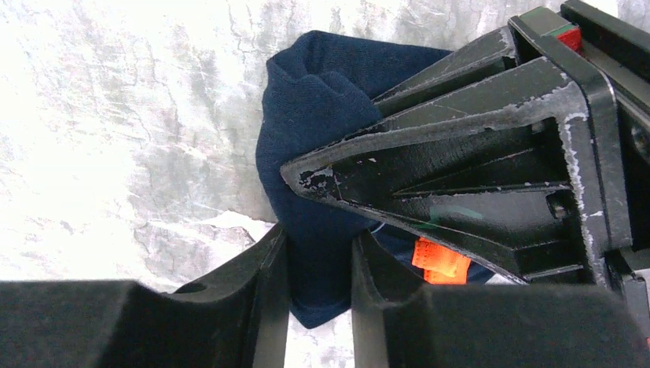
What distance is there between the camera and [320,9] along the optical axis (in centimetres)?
12.2

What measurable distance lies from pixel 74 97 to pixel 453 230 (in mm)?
137

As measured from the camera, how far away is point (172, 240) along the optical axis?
5.92 inches

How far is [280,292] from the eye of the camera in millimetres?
103

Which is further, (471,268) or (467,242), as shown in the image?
(471,268)

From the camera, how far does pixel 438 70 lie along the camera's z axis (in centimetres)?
10.7

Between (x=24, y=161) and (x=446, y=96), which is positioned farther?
(x=24, y=161)

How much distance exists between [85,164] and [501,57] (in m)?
0.148

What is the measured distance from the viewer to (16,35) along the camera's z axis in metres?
0.110

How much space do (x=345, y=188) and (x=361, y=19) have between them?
65 millimetres

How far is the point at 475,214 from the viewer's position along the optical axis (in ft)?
0.341

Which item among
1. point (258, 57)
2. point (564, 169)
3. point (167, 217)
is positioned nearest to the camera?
point (564, 169)

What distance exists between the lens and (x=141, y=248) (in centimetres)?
14.9

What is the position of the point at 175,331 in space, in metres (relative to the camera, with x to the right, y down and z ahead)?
(-0.019, 0.019, 0.045)

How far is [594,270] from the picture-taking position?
91 millimetres

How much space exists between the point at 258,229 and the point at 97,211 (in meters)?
0.064

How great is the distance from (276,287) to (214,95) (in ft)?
0.245

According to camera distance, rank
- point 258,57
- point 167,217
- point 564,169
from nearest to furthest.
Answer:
point 564,169
point 258,57
point 167,217

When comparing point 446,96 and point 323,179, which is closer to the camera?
point 446,96

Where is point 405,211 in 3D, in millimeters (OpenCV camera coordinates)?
(26, 9, 111)

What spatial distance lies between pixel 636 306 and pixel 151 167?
0.537 ft

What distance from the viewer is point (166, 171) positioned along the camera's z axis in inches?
5.39

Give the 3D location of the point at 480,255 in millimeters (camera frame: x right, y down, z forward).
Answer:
(50, 23, 108)
